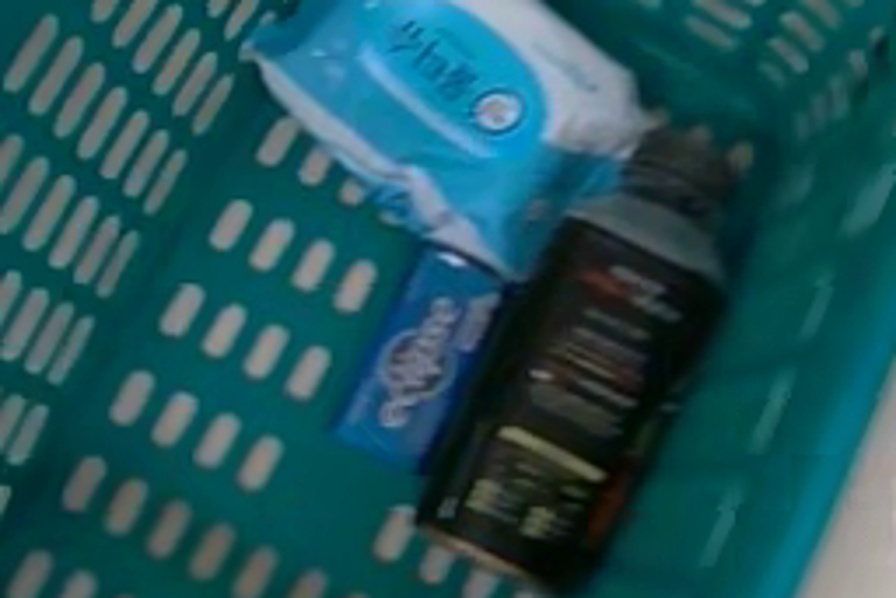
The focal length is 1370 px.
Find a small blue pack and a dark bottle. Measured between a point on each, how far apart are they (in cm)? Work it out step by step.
Small blue pack: at (421, 361), depth ≈ 49.1 cm
Dark bottle: at (593, 354), depth ≈ 44.8 cm
Difference across the image ≈ 5.9 cm
Depth difference = 49.1 - 44.8 = 4.3 cm
Distance = √(difference across the image² + depth difference²) = √(5.9² + 4.3²) = 7.3 cm
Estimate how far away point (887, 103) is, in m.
0.40
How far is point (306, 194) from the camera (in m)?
0.53
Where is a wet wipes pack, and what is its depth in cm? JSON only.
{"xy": [421, 64], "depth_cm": 50.1}
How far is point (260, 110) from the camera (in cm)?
53.6
